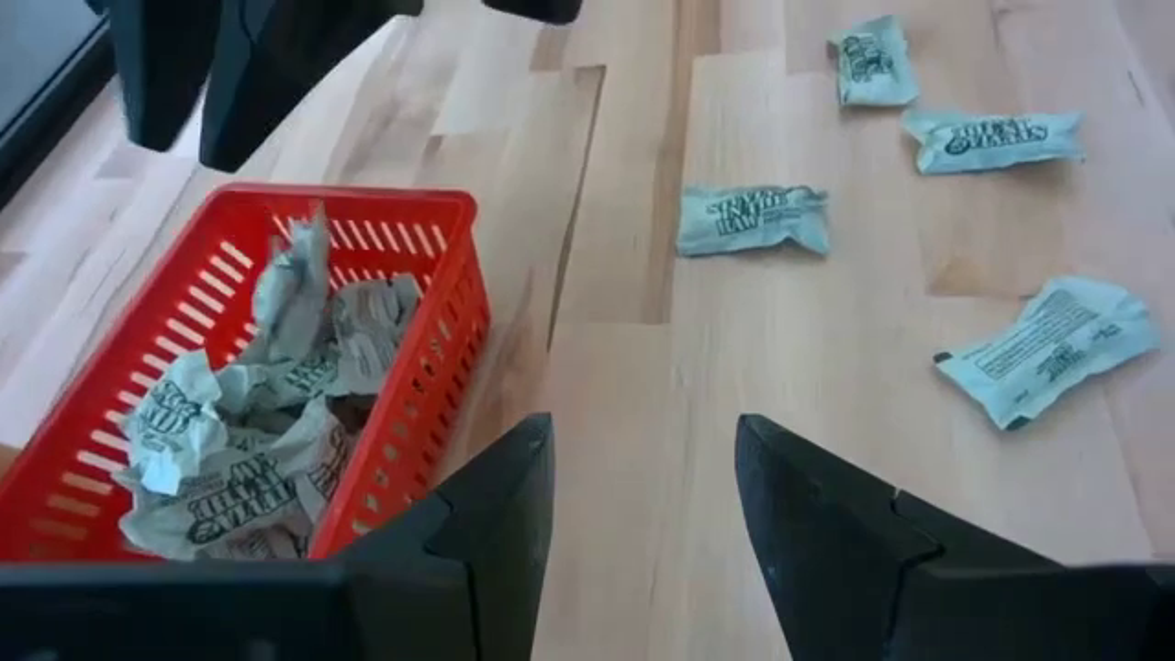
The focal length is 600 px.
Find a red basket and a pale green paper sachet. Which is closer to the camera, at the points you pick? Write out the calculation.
Red basket: at (401, 230), depth ≈ 20.8 cm
Pale green paper sachet: at (1084, 329), depth ≈ 17.7 cm
Comparison: 17.7 < 20.8
Answer: pale green paper sachet
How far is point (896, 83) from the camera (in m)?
0.249
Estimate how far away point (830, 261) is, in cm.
21.6
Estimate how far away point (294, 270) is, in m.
0.196
